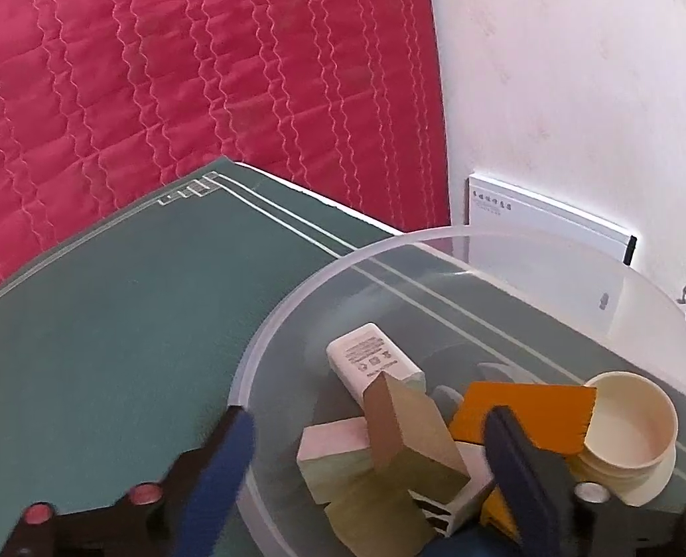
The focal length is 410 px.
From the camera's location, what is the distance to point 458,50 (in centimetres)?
72.4

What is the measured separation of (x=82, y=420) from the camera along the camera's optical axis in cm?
20.7

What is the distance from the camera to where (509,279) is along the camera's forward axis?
0.801 feet

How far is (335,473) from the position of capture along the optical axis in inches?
5.18

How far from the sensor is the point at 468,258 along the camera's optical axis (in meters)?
0.248

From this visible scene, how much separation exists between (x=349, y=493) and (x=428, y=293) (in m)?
0.145

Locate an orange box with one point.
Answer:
[528,411]

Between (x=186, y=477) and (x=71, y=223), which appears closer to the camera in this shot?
(x=186, y=477)

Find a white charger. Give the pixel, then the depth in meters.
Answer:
(369,361), 0.184 meters

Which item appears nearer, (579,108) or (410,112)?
(579,108)

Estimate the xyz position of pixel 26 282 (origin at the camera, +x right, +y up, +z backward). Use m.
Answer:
(-0.369, 0.003, -0.373)

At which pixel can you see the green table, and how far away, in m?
(56, 368), 0.249 m

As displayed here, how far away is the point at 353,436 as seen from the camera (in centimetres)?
14.1

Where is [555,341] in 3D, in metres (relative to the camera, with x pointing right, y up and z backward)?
(0.117, -0.034, -0.202)

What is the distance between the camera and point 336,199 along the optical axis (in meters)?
0.725

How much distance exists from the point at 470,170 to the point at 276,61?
506mm

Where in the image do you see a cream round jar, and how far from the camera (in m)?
(631, 434), 0.124 m

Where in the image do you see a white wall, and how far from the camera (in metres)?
(667, 36), 0.390 metres

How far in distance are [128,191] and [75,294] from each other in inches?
8.92

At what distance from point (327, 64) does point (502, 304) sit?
0.546 m

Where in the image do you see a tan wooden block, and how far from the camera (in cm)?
[412, 428], 11.9 cm

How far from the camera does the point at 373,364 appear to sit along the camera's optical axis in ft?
0.597

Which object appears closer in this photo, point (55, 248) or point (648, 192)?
point (55, 248)
